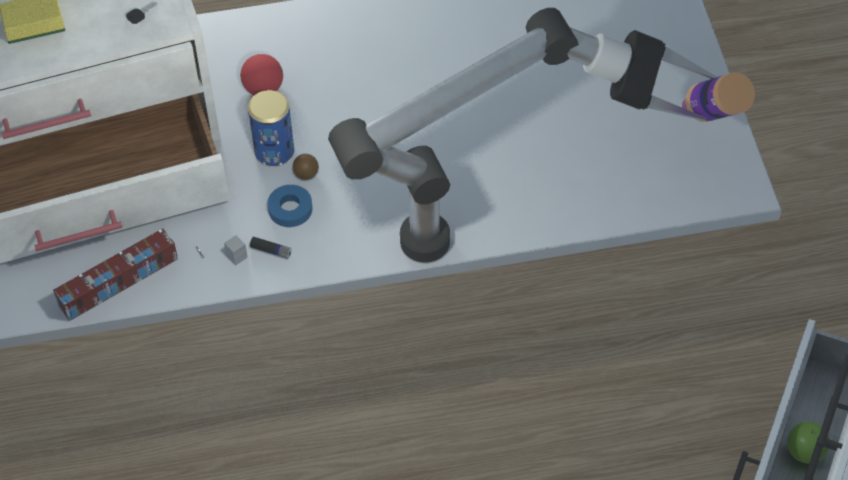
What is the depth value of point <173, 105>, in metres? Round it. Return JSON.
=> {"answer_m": 3.0}
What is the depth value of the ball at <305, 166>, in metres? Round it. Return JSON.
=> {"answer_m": 2.9}
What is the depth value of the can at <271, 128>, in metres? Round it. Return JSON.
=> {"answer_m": 2.9}
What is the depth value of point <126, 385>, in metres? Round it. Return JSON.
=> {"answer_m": 3.4}
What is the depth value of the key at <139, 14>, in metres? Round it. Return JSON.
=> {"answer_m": 2.8}
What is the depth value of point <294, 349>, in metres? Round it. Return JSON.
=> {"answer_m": 3.5}
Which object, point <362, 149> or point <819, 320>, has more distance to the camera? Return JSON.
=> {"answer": "point <819, 320>"}
